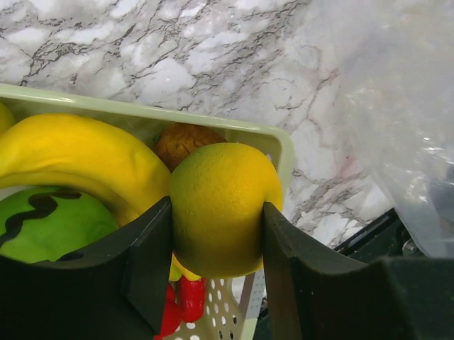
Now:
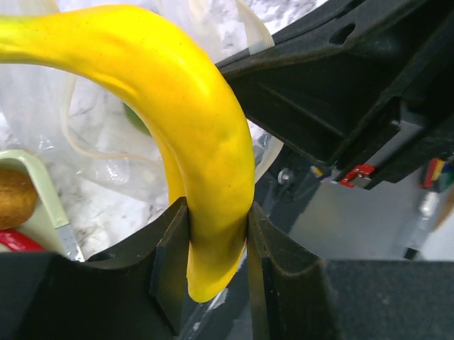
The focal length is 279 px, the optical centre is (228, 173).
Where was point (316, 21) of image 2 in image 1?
moved
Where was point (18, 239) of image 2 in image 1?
hidden
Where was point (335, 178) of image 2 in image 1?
moved
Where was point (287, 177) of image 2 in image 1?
[412, 248]
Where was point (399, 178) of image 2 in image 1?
moved
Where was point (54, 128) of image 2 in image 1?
[260, 112]
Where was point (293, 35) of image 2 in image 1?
moved
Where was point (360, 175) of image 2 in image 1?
moved
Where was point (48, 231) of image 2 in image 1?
hidden
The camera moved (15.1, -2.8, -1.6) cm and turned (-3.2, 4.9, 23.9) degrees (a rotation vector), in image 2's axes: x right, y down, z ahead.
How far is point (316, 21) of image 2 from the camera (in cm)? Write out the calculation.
In image 1: it moved, so can't triangulate
Depth by eye ≈ 11.1 cm
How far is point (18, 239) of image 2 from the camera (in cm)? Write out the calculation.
In image 1: hidden, so can't triangulate
Depth by eye ≈ 25.0 cm
